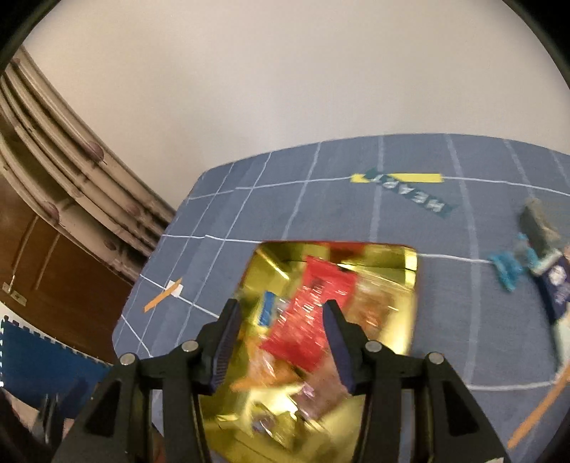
the surface at <190, 334> depth from viewpoint (centimetres) ... 29.5
additional distance the surface at <345, 255> beyond the surface at <375, 327> (centimetres) ... 5.0
farther from viewpoint the surface at <223, 191> vs the surface at <288, 383> ... surface at <223, 191>
depth at the surface at <355, 317> (centimetres) ... 18.0
estimated depth of the surface at <226, 181> (centimetres) ... 51.1
Distance (the surface at <355, 317>, the surface at <288, 383>) (centimetres) ... 8.7
the surface at <375, 327> ↔ the surface at <223, 191> distance (centimetres) ... 43.1
